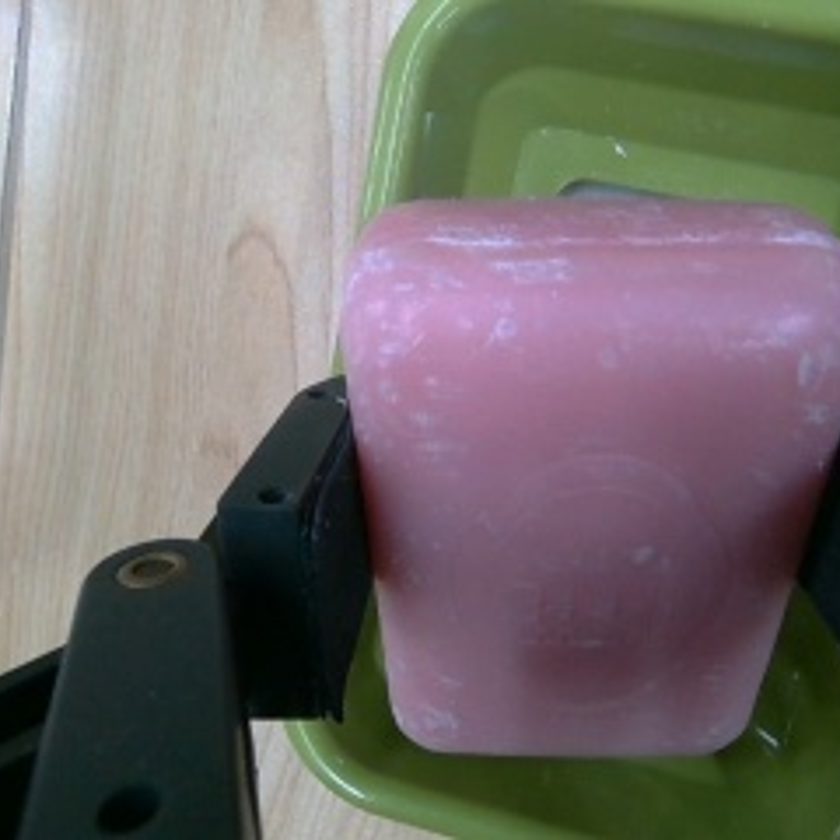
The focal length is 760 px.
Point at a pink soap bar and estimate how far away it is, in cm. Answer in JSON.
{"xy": [603, 348], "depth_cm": 7.5}
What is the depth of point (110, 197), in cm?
15.0
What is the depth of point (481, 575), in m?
0.086
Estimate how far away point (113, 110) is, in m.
0.148
